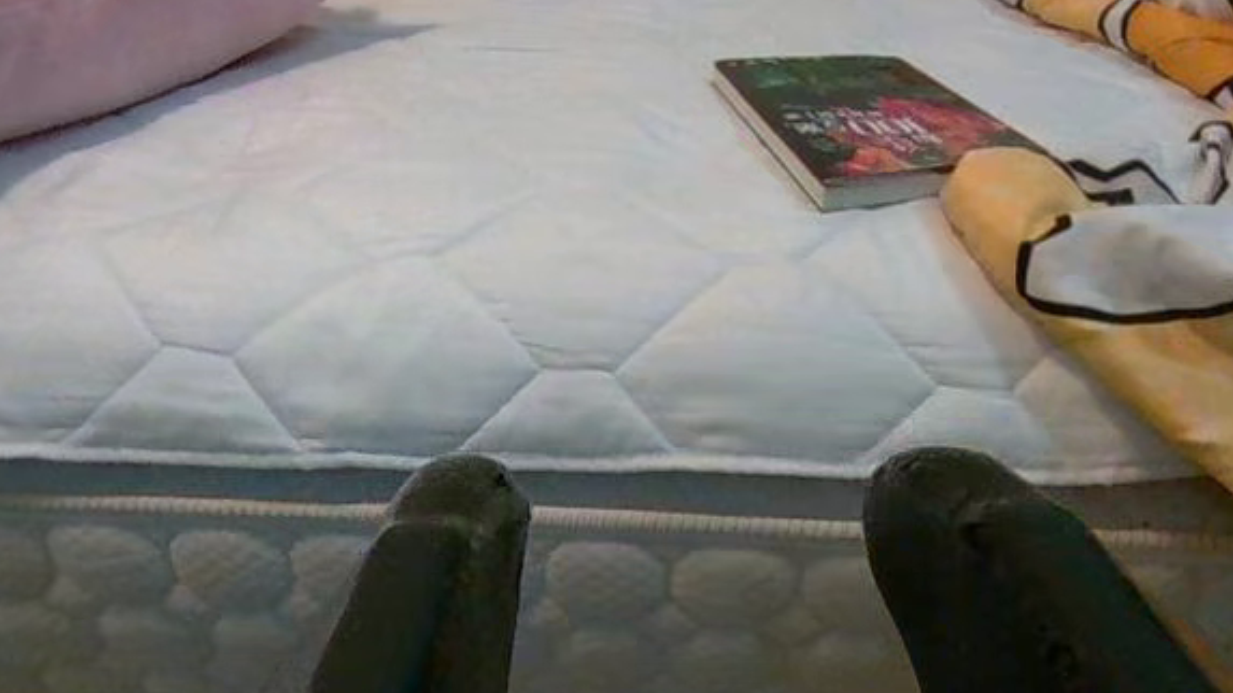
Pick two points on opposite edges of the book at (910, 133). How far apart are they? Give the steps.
Actual span ≈ 15.9 cm
Endpoints: (756, 133), (1018, 133)
Apparent span = 1018 - 756 = 262 px
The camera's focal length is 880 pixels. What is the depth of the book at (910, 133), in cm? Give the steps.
Distance = focal length × actual span / apparent span = 880 × 15.9 / 262 = 53.4 cm
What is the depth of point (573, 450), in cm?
42.9
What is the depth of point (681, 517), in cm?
43.9
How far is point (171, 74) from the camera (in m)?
0.575
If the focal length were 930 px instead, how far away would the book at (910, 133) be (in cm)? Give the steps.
Distance = focal length × actual span / apparent span = 930 × 15.9 / 262 = 56.4 cm
